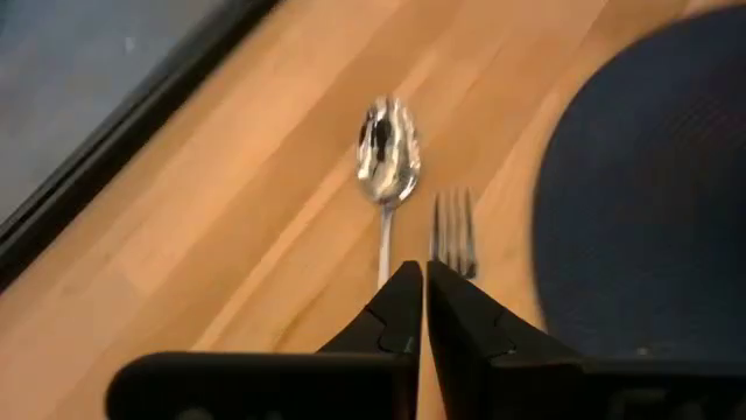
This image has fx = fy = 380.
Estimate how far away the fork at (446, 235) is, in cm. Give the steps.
Real size ≈ 2.6 cm
Edges: (431, 237), (474, 233)
Size in the image = √((474 - 431)² + (237 - 233)²) = 43 px
Distance = focal length × real size / size in the image = 380 × 2.6 / 43 = 23.0 cm
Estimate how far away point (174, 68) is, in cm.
30.6
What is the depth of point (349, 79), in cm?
29.4
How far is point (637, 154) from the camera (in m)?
0.234
